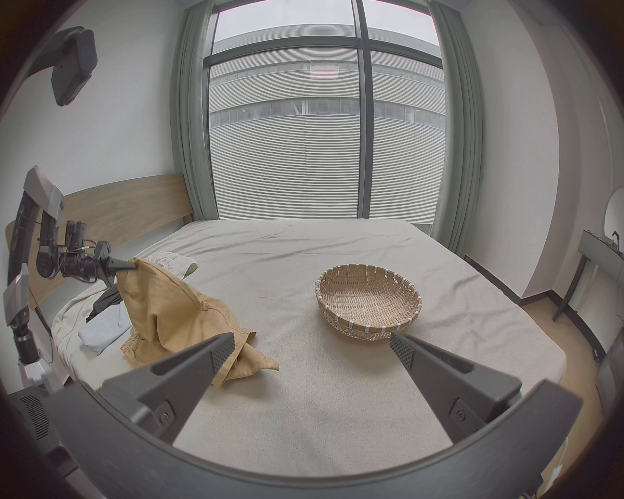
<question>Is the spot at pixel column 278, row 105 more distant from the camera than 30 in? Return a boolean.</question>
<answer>True</answer>
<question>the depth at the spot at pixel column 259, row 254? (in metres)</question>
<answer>Around 0.773 m.</answer>
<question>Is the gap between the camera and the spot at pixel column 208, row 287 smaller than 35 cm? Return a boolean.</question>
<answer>False</answer>
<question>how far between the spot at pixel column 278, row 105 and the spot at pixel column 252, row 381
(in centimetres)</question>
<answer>Around 171.3 cm.</answer>
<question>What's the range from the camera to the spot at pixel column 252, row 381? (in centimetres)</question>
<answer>Around 27.0 cm.</answer>
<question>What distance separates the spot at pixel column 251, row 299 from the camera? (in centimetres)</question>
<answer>Around 50.1 cm.</answer>
